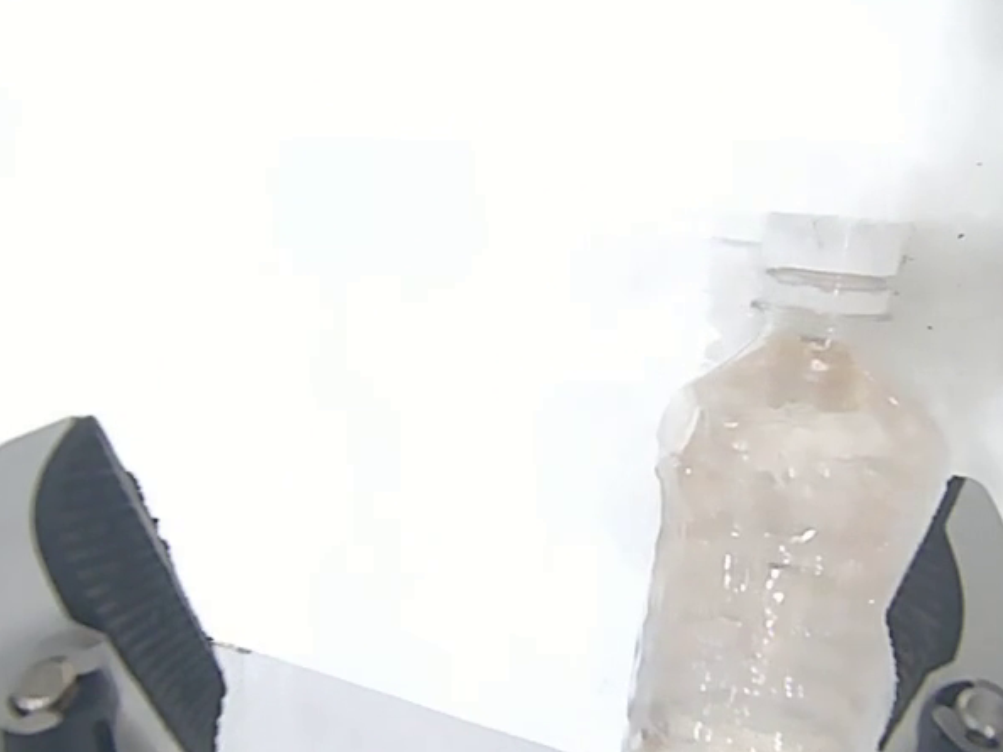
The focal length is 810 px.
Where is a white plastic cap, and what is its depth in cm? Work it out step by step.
Location: (822, 261)
Opposite edges: (760, 257), (896, 271)
Size in the image = sqrt((896 - 760)^2 + (271 - 257)^2) = 137 px
True size ≈ 2.9 cm
Depth = focal length * true size / size in the image = 810 * 2.9 / 137 = 17.1 cm
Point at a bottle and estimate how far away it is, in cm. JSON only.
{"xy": [800, 477], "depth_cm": 18.5}
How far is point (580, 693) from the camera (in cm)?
26.9
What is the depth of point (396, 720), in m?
1.086
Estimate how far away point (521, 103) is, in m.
0.220
